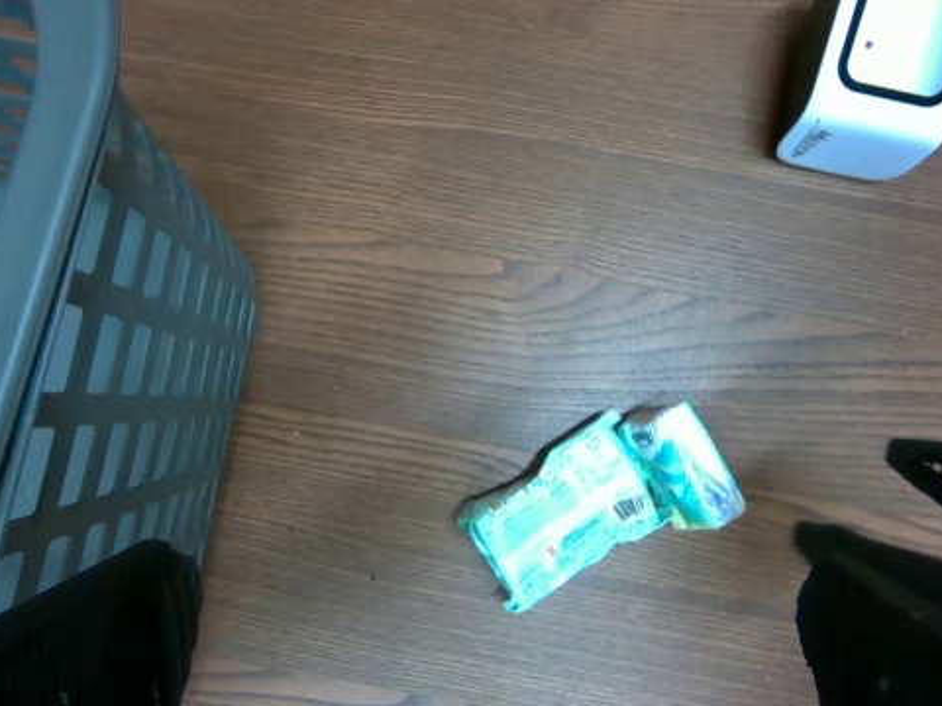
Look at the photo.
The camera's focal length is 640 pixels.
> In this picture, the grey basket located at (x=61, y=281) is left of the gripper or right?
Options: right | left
left
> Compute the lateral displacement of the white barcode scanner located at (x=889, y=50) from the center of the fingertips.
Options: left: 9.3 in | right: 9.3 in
right: 9.3 in
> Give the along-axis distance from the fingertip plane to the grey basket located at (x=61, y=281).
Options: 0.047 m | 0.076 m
0.076 m
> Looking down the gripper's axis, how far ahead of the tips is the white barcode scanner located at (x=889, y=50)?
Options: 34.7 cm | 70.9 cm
34.7 cm
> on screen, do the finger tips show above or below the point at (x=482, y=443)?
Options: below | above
below
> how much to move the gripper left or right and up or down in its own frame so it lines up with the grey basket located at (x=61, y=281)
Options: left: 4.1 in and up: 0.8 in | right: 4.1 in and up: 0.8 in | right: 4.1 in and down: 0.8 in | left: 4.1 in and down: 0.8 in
left: 4.1 in and up: 0.8 in
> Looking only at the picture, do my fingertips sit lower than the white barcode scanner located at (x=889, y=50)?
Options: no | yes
yes
